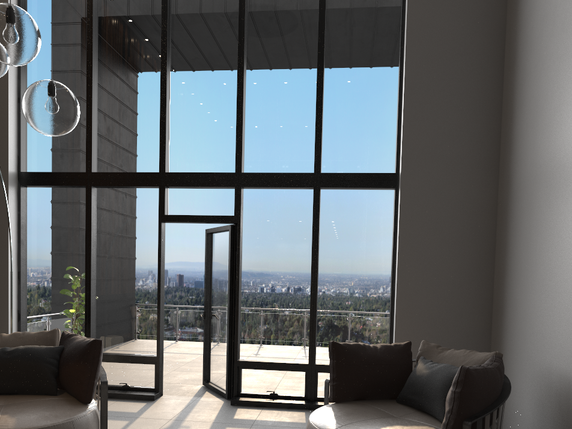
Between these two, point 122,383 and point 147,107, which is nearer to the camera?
point 122,383

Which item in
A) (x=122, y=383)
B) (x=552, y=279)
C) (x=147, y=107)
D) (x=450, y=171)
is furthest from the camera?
(x=147, y=107)

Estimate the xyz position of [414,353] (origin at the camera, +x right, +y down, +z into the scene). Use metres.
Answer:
(1.32, 1.42, 5.25)

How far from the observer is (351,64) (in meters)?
5.95

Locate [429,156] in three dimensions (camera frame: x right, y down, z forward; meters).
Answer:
(1.45, -0.57, 5.47)

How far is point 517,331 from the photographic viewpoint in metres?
4.41

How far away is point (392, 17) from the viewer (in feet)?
19.5

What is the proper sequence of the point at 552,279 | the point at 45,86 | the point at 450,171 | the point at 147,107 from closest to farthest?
the point at 45,86
the point at 552,279
the point at 450,171
the point at 147,107

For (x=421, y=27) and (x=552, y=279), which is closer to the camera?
(x=552, y=279)

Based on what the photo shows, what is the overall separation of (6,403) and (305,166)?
3669 millimetres

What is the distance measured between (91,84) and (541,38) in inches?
178

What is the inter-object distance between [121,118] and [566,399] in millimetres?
5219

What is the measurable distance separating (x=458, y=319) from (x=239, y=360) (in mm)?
2357

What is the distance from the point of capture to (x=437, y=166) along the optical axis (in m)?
5.44

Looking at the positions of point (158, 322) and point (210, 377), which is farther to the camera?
point (210, 377)

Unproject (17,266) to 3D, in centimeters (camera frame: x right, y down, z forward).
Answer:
(-310, 60, 603)

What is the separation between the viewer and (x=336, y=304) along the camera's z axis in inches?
223

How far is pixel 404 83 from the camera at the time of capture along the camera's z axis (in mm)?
5590

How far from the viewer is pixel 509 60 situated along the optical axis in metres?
5.31

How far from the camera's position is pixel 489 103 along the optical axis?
546 cm

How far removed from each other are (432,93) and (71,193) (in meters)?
4.09

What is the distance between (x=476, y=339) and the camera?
5195 millimetres

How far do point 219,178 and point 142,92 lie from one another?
4.41 ft
